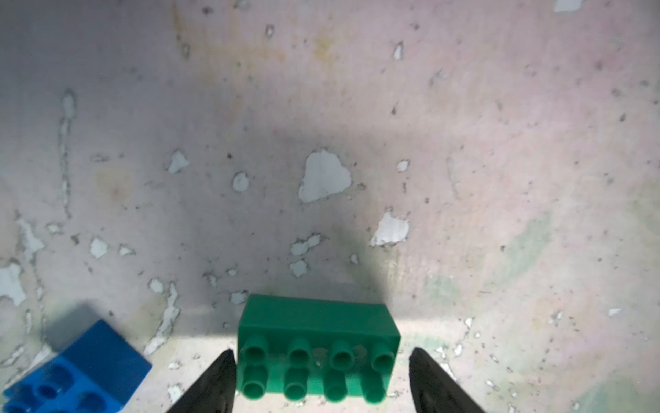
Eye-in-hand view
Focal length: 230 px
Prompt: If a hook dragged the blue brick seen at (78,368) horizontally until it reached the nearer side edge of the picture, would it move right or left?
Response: Left

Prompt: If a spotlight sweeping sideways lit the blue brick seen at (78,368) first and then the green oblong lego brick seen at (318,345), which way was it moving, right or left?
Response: Right

